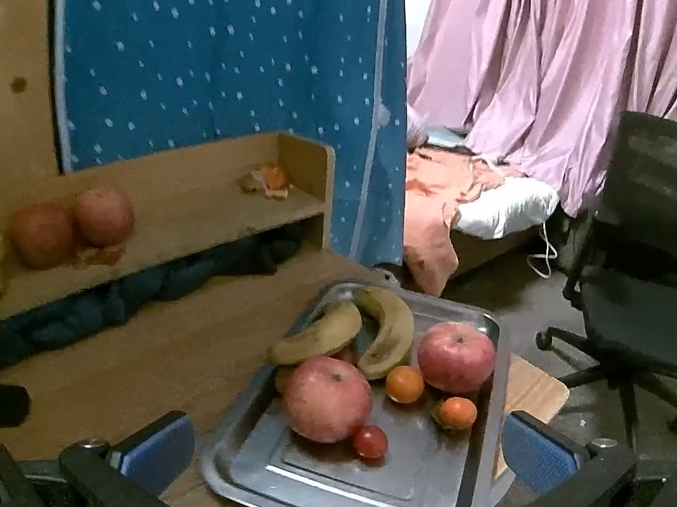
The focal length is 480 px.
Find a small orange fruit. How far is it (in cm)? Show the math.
Pixel: (457, 412)
Edge pixels: (432, 413), (477, 413)
Size in pixels = 477 - 432 = 45 px
Actual size ≈ 3.7 cm
Distance from the camera = focal length · actual size / size in pixels = 480 · 3.7 / 45 = 39.5 cm
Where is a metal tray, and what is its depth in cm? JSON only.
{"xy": [429, 492], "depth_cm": 32.7}
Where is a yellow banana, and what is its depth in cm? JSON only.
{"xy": [393, 340], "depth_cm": 43.1}
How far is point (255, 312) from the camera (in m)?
0.501
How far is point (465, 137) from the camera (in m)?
2.391
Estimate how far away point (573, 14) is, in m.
1.830
